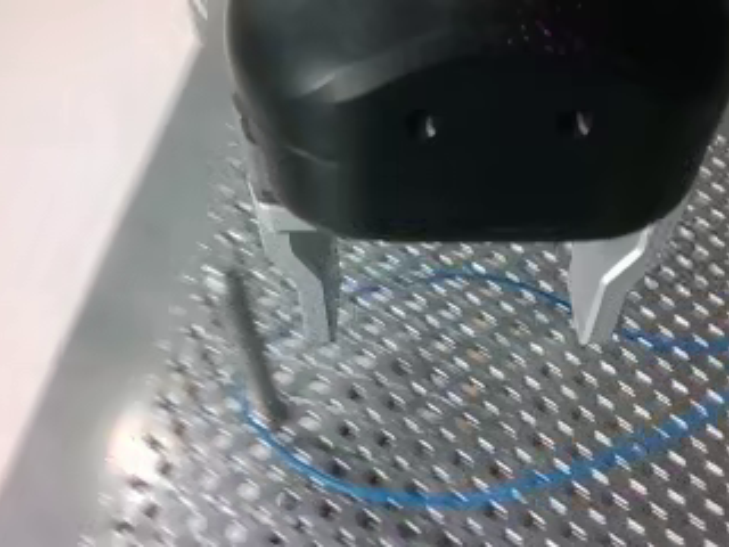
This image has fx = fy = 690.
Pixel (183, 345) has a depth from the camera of 0.375m.
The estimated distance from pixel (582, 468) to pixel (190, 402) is 0.206m.
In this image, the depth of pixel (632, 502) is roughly 0.345m.
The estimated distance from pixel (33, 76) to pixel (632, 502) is 0.432m.
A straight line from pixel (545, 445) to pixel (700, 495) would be 0.083m long.
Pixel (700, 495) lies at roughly 0.347m from the camera.
